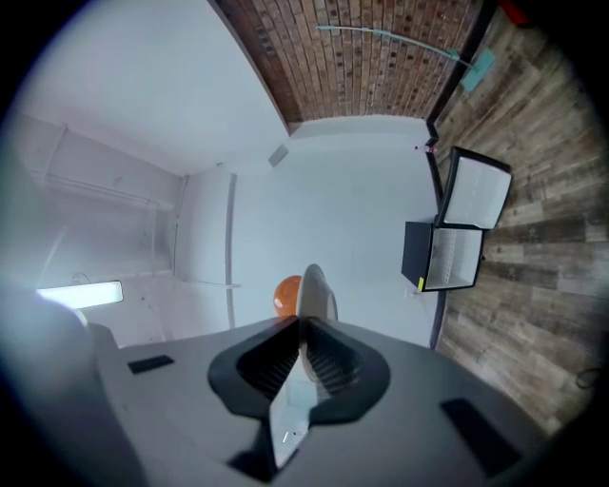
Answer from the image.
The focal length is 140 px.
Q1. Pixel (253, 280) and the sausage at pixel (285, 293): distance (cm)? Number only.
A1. 133

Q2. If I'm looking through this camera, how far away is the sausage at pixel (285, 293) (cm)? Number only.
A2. 13

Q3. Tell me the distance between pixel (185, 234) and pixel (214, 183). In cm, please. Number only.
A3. 75

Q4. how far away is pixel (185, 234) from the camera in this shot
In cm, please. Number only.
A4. 150

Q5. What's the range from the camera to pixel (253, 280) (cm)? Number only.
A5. 133

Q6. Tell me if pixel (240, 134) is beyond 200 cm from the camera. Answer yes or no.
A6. no

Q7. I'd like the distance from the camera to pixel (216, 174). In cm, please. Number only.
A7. 145

